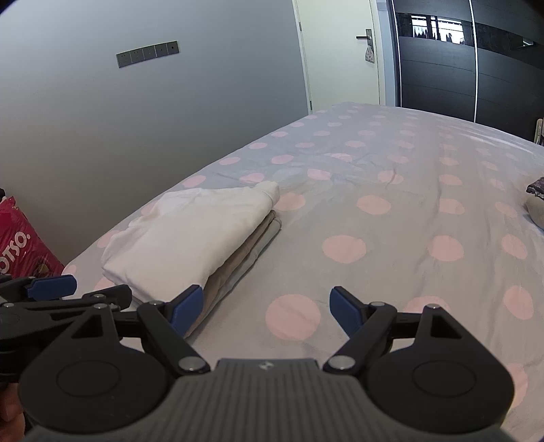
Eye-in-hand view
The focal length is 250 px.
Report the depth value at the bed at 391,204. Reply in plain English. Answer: About 49.5 cm.
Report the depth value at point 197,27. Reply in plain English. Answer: About 129.8 cm.
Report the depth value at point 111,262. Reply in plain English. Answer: About 37.1 cm.
